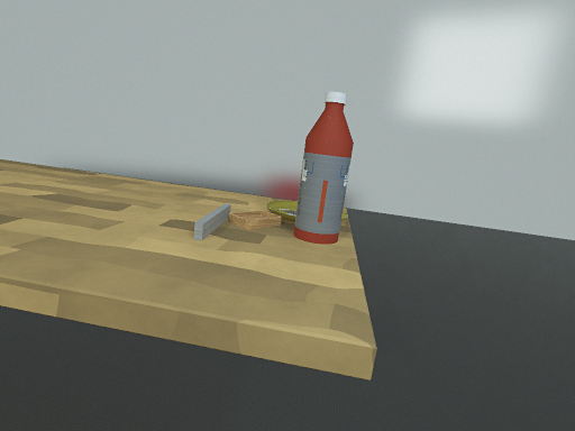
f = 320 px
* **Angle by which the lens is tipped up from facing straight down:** 78 deg
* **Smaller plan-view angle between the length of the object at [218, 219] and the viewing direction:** 3 deg
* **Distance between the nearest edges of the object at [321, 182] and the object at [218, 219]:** 11.3 cm
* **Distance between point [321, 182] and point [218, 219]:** 16.2 cm
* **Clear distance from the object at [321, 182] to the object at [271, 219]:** 3.9 cm
